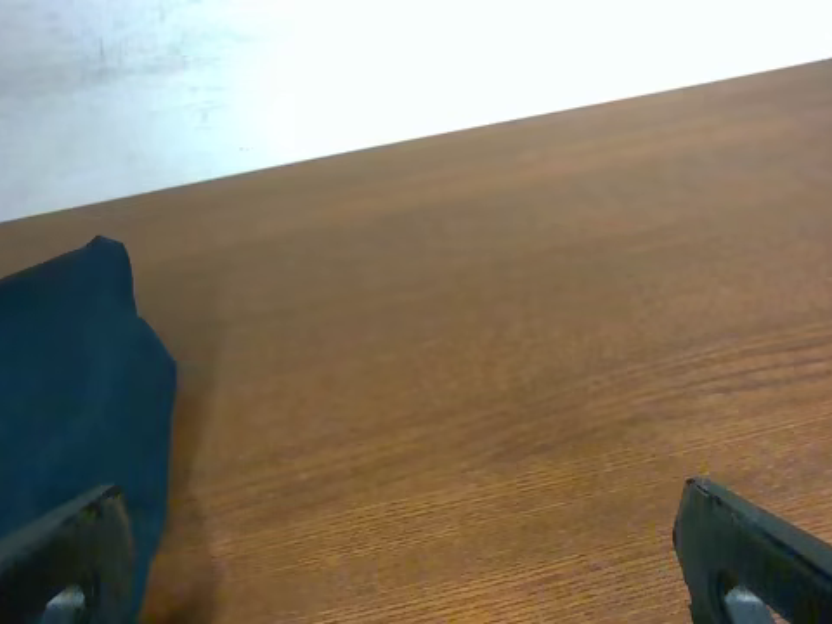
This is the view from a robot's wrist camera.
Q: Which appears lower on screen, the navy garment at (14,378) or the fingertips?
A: the fingertips
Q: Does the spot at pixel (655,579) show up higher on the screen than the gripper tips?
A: no
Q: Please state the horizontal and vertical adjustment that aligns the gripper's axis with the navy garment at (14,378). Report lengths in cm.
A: 20.6 centimetres to the left; 8.8 centimetres down
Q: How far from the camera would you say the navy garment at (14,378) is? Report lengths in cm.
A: 29.3 centimetres
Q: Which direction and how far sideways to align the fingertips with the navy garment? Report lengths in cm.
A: 20.6 centimetres to the left
